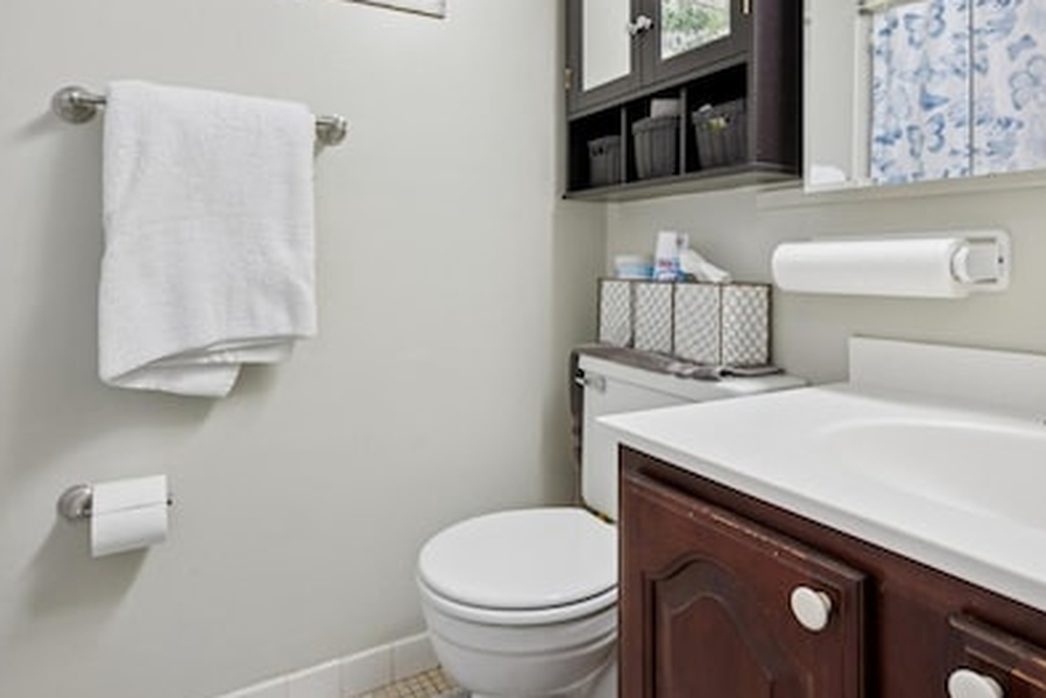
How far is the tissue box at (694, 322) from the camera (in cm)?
139.0
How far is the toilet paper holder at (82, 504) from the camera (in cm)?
122.8
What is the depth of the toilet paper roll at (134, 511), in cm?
122.7
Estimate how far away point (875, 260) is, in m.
1.00
